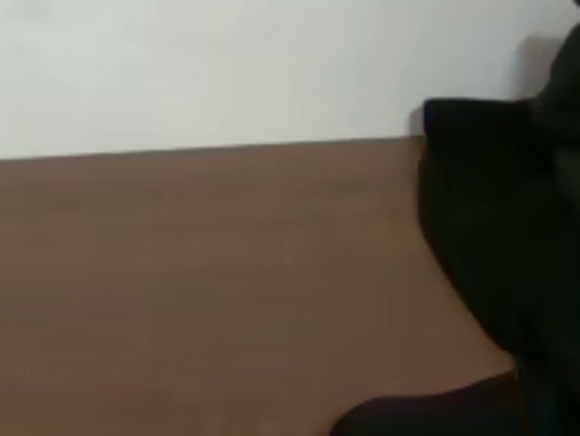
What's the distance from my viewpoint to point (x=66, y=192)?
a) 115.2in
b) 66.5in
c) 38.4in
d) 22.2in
d)
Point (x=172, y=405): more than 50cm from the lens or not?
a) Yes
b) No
b)
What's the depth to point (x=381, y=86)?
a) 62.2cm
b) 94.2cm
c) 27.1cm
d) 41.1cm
a)
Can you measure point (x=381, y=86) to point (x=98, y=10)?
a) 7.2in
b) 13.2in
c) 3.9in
a)
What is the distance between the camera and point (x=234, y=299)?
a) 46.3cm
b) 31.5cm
a)
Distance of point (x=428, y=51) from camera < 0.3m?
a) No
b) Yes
a)
